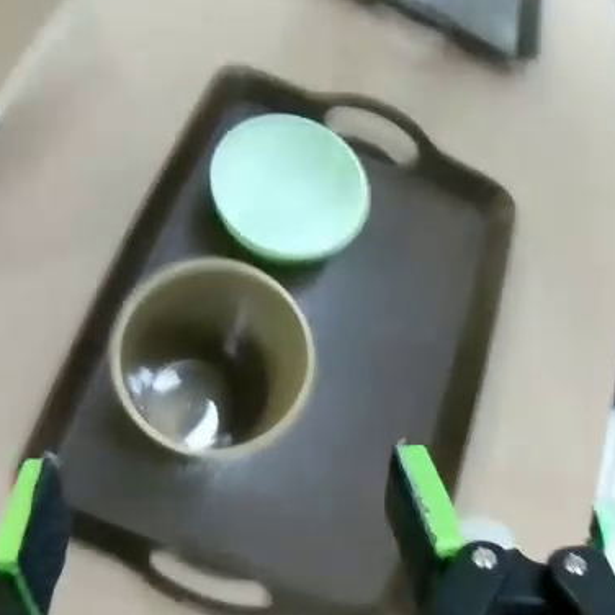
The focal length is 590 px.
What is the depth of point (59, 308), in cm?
40.4
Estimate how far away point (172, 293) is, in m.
0.279
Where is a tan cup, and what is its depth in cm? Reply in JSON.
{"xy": [216, 370], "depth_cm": 40.9}
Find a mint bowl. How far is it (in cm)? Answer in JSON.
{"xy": [290, 187], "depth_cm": 42.3}
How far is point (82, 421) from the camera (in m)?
0.381
